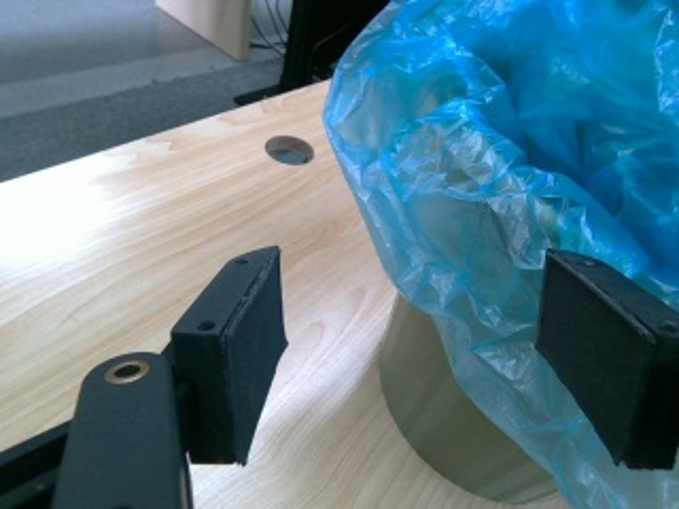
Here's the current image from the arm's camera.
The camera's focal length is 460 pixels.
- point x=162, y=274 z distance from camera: 33.4 cm
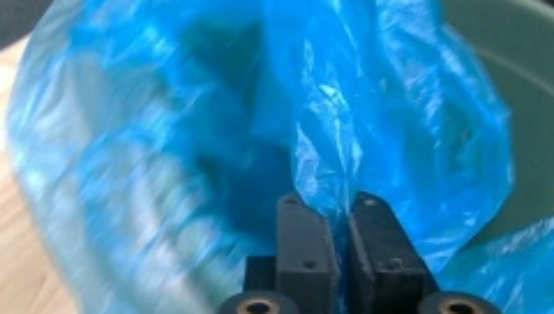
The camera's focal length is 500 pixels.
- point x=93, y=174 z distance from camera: 14.4 cm
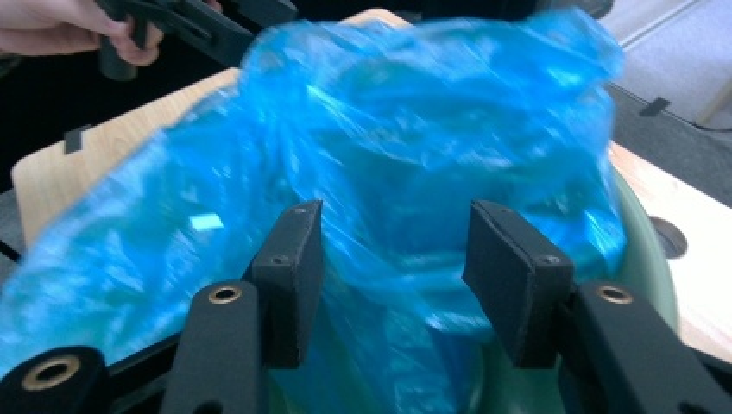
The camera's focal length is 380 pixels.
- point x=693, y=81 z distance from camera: 150.8 cm
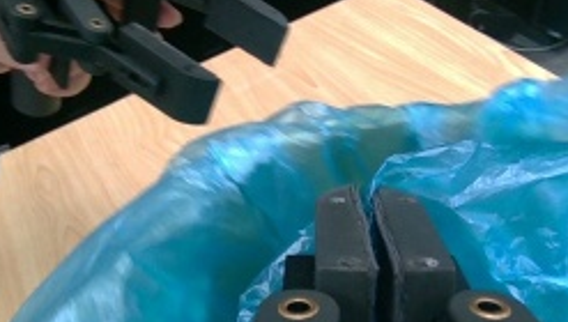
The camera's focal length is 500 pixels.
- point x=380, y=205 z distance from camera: 9.8 cm
